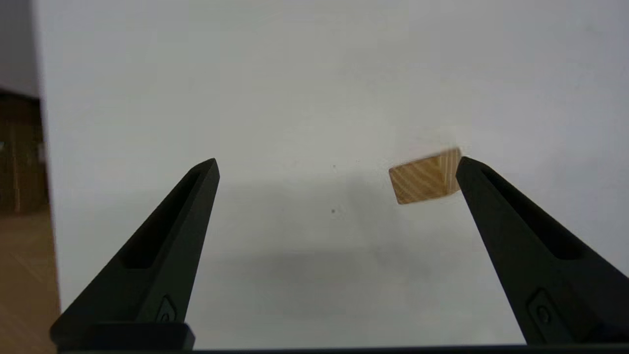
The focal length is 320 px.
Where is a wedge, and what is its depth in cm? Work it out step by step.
Position in the image: (425, 178)
Edge pixels: (423, 157), (436, 199)
Span in the image = √((436 - 423)² + (199 - 157)²) = 44 px
Real span ≈ 2.9 cm
Distance = focal length × real span / span in the image = 320 × 2.9 / 44 = 21.1 cm
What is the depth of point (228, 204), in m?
0.21
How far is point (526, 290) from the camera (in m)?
0.08
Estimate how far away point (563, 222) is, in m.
0.21
